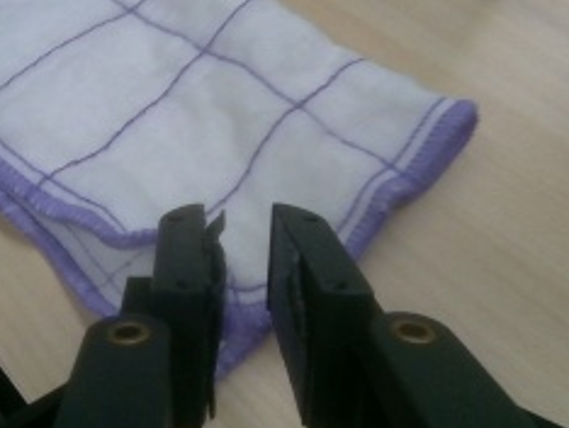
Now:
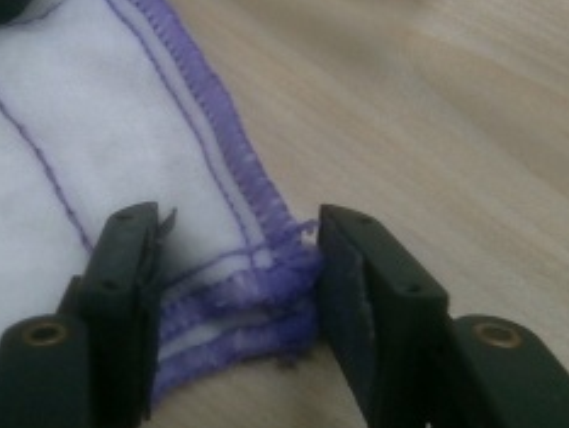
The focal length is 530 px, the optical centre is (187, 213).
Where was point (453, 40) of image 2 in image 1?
out of view
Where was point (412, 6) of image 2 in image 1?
out of view
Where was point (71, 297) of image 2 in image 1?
on the gripper
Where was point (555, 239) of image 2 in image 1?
out of view
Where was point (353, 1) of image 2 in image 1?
out of view
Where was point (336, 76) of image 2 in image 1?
out of view
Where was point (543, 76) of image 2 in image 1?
out of view
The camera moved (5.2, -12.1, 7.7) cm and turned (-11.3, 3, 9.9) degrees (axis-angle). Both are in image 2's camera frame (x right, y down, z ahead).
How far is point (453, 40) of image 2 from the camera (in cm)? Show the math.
In image 1: out of view, so can't triangulate
Depth by eye ≈ 12.9 cm
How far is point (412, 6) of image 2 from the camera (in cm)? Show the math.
In image 1: out of view, so can't triangulate
Depth by eye ≈ 13.3 cm
